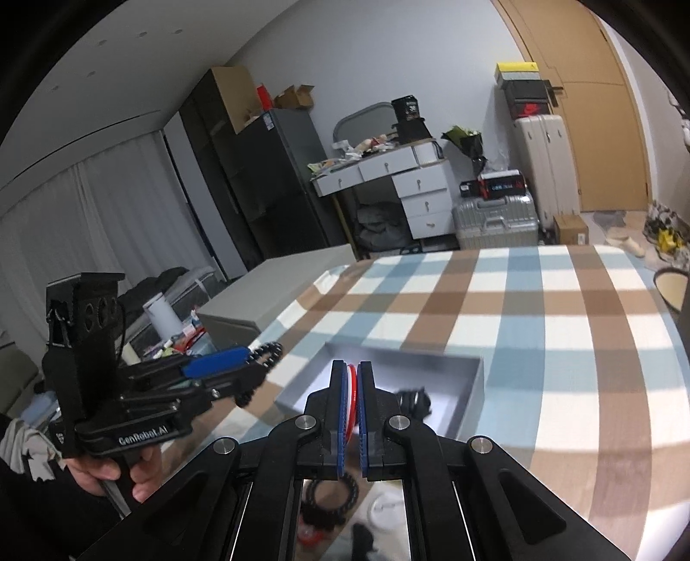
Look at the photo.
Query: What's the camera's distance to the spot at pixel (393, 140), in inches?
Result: 62.5 in.
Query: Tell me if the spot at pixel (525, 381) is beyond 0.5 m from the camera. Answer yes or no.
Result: No.
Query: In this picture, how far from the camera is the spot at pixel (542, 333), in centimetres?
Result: 26.3 cm.
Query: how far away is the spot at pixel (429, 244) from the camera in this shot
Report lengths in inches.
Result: 69.9 in.
